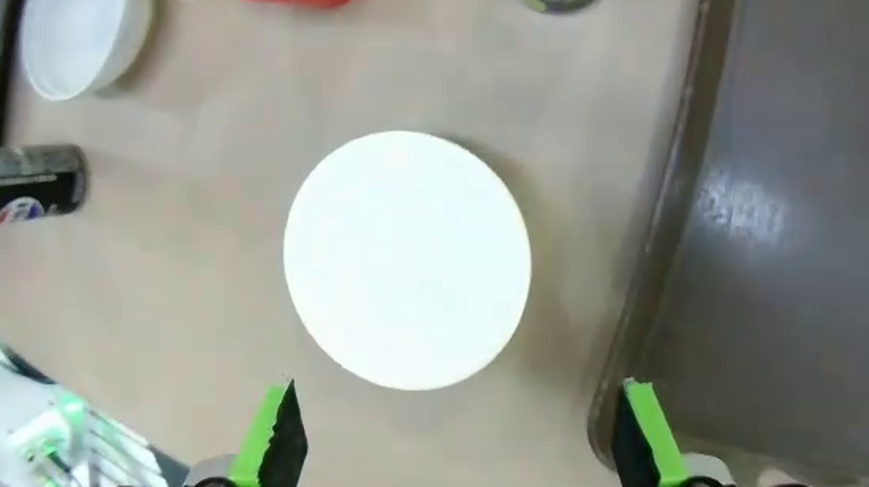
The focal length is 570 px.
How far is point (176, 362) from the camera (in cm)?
35.1
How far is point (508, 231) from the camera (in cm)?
23.0
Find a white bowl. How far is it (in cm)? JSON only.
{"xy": [407, 260], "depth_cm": 24.7}
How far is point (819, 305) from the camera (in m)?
0.238
